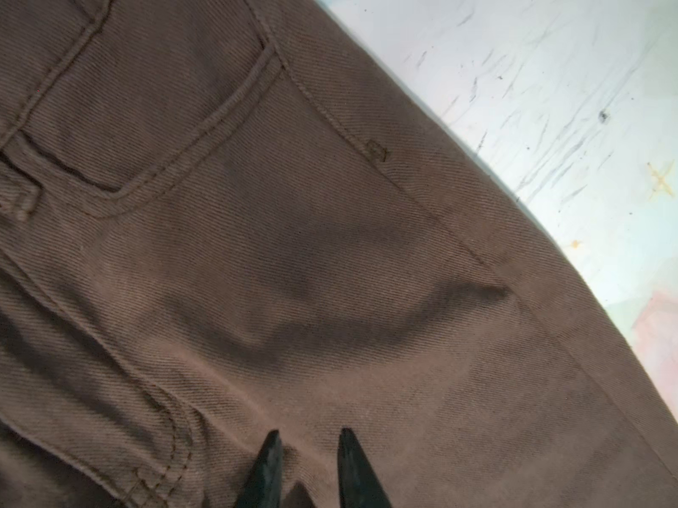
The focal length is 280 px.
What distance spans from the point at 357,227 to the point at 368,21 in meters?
0.090

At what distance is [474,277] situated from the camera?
16.4 centimetres

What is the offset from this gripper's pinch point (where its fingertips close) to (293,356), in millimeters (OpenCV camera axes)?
(-12, -11, 45)

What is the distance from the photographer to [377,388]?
148mm

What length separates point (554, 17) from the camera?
17.8cm

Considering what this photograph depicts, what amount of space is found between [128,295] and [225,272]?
0.132 feet

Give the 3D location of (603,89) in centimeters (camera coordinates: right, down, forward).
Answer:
(15.1, -8.8, 19.1)

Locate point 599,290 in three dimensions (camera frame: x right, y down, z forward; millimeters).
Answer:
(162, 22, 197)

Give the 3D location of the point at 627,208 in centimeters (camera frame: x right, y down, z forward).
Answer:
(17.8, -2.6, 20.2)

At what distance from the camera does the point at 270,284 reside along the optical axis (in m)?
0.133

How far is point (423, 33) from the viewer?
154 millimetres

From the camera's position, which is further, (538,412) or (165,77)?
(538,412)

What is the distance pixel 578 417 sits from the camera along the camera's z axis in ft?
0.642

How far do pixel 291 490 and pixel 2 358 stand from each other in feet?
0.466

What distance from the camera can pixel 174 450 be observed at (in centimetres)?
12.2

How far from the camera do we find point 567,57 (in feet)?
0.598

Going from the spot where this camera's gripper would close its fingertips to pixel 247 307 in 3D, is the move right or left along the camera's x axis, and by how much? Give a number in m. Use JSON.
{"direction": "left", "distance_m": 0.033}

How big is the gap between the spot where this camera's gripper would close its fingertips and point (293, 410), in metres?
0.052

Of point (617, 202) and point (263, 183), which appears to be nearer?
point (263, 183)

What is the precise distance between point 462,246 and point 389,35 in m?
0.105

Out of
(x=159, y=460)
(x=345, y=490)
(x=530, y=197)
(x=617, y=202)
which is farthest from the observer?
(x=617, y=202)

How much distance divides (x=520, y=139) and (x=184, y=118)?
0.571ft

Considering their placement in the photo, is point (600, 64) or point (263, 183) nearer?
point (263, 183)

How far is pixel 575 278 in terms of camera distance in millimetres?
183

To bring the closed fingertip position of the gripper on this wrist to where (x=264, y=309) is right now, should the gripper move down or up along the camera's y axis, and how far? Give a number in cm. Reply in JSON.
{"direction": "up", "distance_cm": 3.2}

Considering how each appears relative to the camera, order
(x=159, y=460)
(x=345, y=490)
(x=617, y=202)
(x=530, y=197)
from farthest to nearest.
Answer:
(x=617, y=202)
(x=530, y=197)
(x=159, y=460)
(x=345, y=490)

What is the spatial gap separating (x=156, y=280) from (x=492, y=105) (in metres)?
0.188
